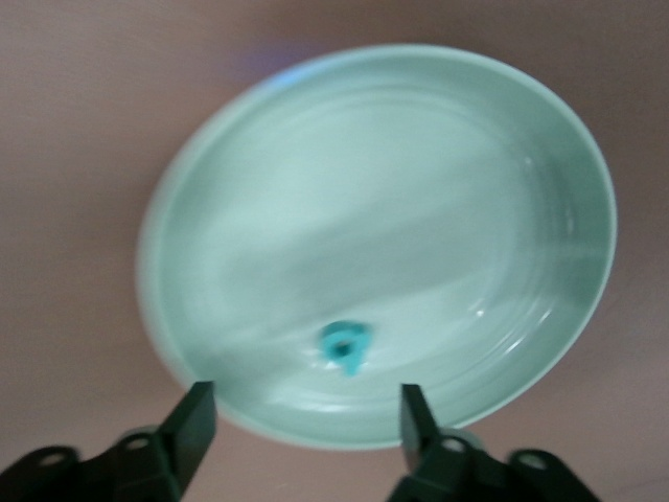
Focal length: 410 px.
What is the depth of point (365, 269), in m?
0.19
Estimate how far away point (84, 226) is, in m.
0.18
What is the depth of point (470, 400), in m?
0.22
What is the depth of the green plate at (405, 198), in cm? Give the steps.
Real size ≈ 21.7 cm
Edges: (142, 311), (610, 180)
Size in the image = √((610 - 142)² + (311 - 180)²) = 486 px
Depth = focal length × real size / size in the image = 410 × 21.7 / 486 = 18.3 cm
